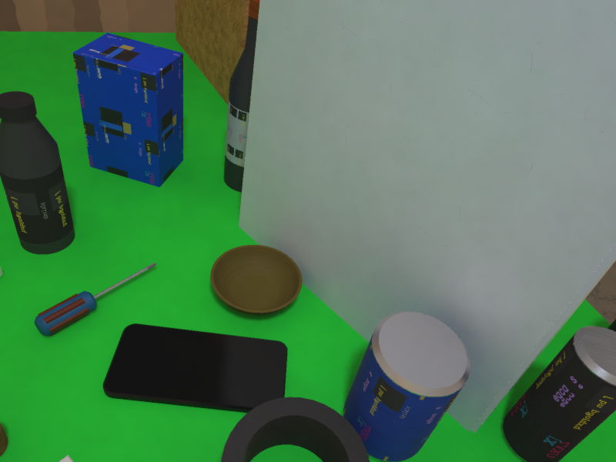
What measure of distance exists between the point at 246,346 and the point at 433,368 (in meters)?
0.182

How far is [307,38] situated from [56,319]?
323 mm

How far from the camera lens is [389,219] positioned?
0.414 m

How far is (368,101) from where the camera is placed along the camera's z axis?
1.257ft

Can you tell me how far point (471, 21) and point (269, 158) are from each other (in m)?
0.248

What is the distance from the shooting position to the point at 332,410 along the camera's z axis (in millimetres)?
384

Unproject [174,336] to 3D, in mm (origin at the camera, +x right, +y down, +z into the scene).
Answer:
(-122, 96, 458)

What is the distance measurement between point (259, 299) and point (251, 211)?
10.7cm

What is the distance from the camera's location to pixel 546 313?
342 mm

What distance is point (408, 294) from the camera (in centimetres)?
43.2

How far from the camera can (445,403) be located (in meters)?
0.354

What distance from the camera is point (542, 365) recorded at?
513 mm

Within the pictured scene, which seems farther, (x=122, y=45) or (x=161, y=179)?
(x=161, y=179)

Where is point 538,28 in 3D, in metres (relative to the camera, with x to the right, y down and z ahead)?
(0.128, -0.112, 0.278)

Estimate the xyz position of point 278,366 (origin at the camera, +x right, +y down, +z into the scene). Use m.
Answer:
(-0.027, 0.122, 0.452)

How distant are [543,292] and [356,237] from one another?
0.547ft

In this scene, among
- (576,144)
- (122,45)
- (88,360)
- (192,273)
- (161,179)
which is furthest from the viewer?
(161,179)

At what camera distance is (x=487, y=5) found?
0.293 m

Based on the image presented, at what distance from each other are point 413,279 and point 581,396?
148mm

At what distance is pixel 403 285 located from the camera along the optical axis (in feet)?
1.418

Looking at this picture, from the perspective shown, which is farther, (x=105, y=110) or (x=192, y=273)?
(x=105, y=110)

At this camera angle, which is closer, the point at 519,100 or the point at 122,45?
the point at 519,100

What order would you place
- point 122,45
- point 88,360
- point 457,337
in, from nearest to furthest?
point 457,337 < point 88,360 < point 122,45
